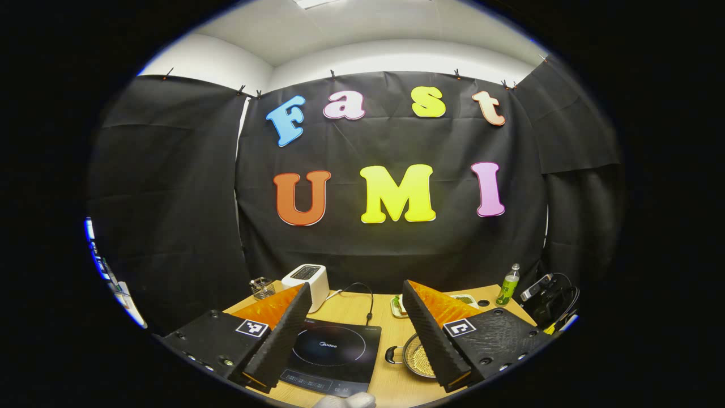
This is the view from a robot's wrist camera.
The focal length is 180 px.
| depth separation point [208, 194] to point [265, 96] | 23 cm. |
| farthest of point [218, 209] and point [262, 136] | Point [262, 136]. |
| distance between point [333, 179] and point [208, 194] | 70 cm. |
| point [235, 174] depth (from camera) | 92 cm. |
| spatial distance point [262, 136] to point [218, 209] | 56 cm. |
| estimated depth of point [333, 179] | 89 cm. |
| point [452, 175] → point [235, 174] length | 124 cm. |
